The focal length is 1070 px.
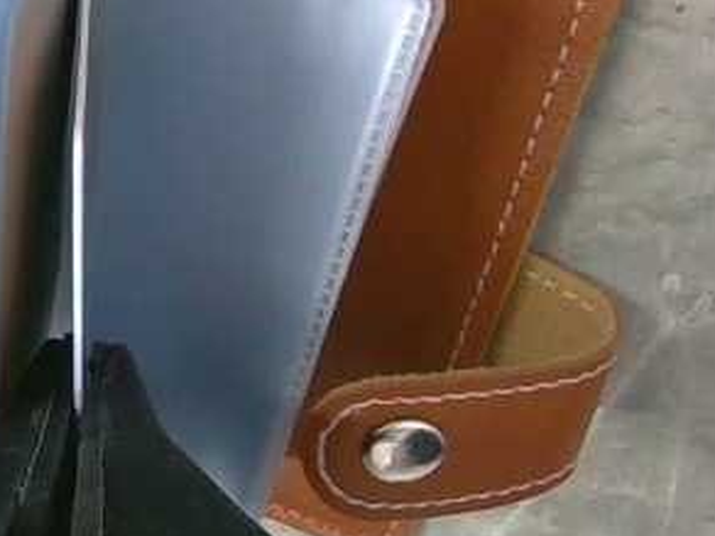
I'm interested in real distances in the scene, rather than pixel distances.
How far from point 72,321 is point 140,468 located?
4.3 centimetres

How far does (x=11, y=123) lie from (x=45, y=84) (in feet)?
0.034

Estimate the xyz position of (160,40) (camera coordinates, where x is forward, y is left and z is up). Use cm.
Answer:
(12.5, 2.4, 2.7)

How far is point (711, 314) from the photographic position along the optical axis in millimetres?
144

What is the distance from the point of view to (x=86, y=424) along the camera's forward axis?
10.6 cm

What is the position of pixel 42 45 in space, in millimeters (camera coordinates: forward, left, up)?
(109, 33, 24)

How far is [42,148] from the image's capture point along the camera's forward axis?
4.50 inches

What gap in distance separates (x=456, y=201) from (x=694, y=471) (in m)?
0.051

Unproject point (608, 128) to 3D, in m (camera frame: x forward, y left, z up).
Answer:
(0.136, -0.029, 0.017)

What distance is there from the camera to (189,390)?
13.8 cm

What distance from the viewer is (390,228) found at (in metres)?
0.138

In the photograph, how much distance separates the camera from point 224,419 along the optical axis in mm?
139

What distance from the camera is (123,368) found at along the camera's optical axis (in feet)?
0.412

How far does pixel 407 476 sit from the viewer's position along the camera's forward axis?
0.128m

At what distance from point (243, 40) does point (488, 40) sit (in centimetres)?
2.8

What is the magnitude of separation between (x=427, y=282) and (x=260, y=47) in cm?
3.7

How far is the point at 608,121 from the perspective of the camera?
5.35 inches
